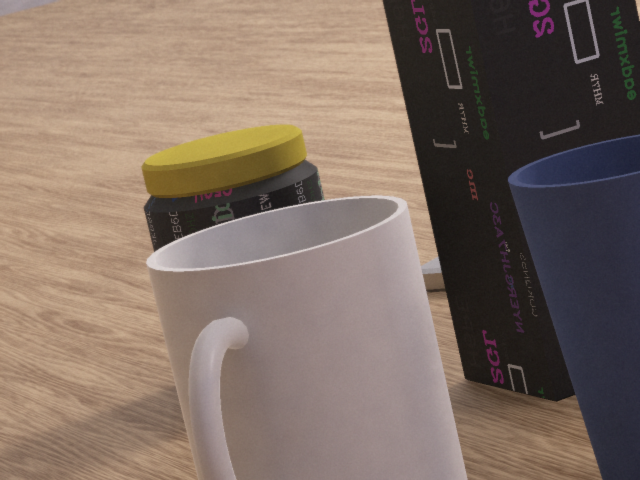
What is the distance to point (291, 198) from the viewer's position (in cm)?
111.7

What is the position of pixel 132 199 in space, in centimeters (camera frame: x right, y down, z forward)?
(-12.8, -2.8, 174.8)

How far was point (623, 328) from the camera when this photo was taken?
844 mm

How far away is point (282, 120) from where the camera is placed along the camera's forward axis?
6.442 ft

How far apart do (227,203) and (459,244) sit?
0.116 m

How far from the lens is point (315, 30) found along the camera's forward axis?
8.323 ft

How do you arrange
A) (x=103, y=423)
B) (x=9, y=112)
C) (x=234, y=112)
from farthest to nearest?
(x=9, y=112), (x=234, y=112), (x=103, y=423)

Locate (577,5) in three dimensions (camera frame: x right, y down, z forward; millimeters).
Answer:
(101, -92, 1002)

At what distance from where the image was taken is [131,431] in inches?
43.98

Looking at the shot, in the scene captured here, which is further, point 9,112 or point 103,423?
point 9,112

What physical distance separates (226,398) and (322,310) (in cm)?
4.5

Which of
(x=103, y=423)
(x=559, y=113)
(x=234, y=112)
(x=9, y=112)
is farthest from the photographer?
(x=9, y=112)

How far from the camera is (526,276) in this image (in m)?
1.003

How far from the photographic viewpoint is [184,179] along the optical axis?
1112 mm

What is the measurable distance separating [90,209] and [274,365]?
3.056 ft

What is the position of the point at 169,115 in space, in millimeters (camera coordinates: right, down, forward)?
(-126, -104, 2143)

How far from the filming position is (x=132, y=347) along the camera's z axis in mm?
1285

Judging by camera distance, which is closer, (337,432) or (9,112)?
(337,432)

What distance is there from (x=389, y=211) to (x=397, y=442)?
8.6 centimetres

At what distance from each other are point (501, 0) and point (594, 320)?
0.604 ft

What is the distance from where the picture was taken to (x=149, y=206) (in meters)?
1.135

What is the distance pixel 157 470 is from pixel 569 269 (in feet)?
0.857

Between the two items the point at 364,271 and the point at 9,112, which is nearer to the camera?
the point at 364,271
